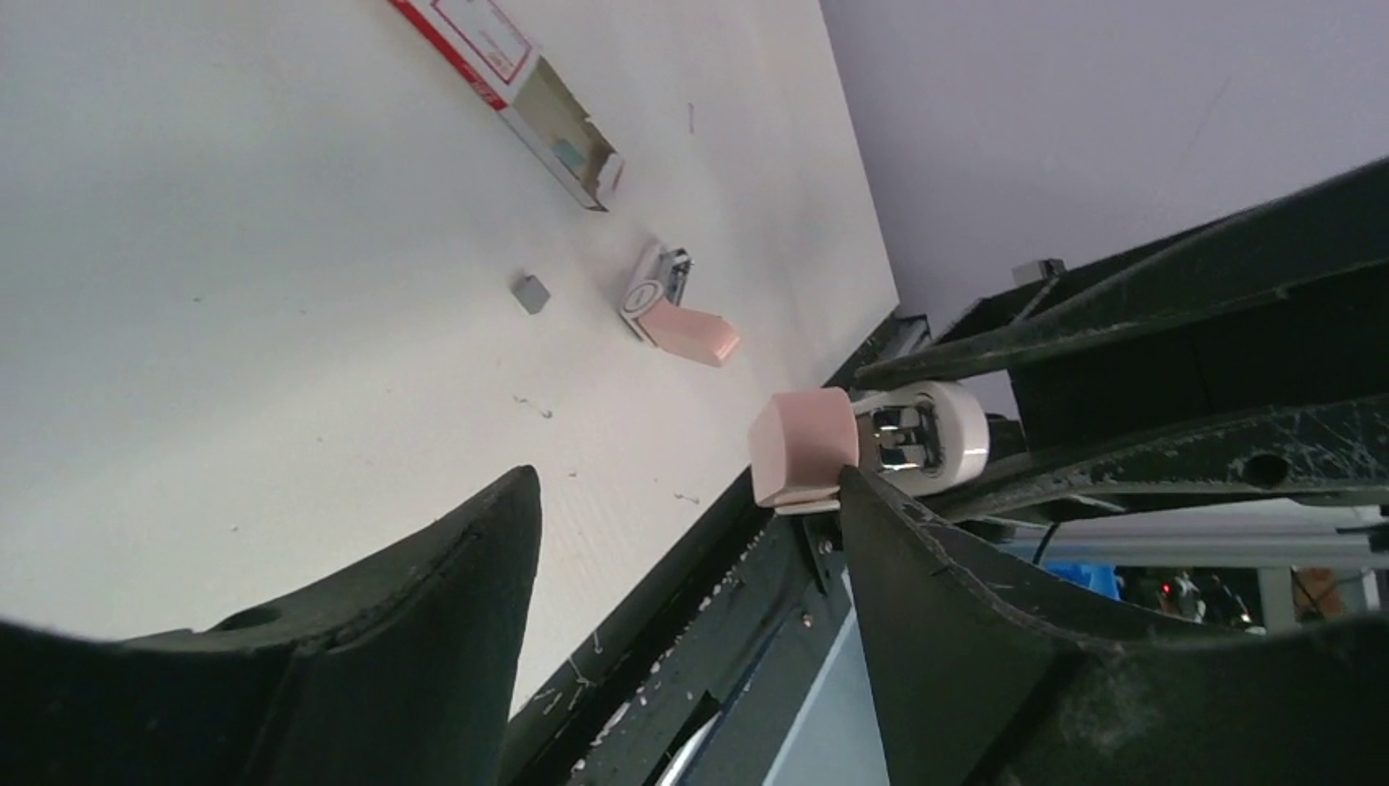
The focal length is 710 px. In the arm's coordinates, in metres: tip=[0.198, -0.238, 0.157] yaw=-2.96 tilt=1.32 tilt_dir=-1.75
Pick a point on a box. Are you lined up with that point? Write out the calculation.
Box: pixel (470, 31)
Going straight down, the gripper lands at: (328, 518)
Error right in the picture: about 0.026 m
Error up in the picture: about 0.203 m
Picture right, in the arm's axes = (cos(yaw), sin(yaw)) = (cos(-2.96), sin(-2.96)) = (-0.984, -0.181)
Picture up, in the arm's axes = (-sin(yaw), cos(yaw)) = (0.181, -0.984)
Move = error right * picture right + error up * picture up = 0.026 * (-0.984, -0.181) + 0.203 * (0.181, -0.984) = (0.011, -0.204) m
Goal = tip + move = (0.198, -0.238) + (0.011, -0.204) = (0.209, -0.442) m
Distance to move = sqrt(0.011^2 + (-0.204)^2) = 0.204 m
Lined up (within 0.02 m)? 0.204 >= 0.02, so no
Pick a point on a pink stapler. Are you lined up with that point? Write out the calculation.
Pink stapler: pixel (687, 331)
Going straight down, the gripper lands at: (328, 518)
Error right in the picture: about 0.131 m
Error up in the picture: about 0.092 m
Picture right, in the arm's axes = (cos(yaw), sin(yaw)) = (cos(-2.96), sin(-2.96)) = (-0.984, -0.181)
Picture up, in the arm's axes = (-sin(yaw), cos(yaw)) = (0.181, -0.984)
Move = error right * picture right + error up * picture up = 0.131 * (-0.984, -0.181) + 0.092 * (0.181, -0.984) = (-0.112, -0.114) m
Goal = tip + move = (0.198, -0.238) + (-0.112, -0.114) = (0.086, -0.352) m
Distance to move = sqrt((-0.112)^2 + (-0.114)^2) = 0.160 m
Lined up (within 0.02 m)? 0.160 >= 0.02, so no
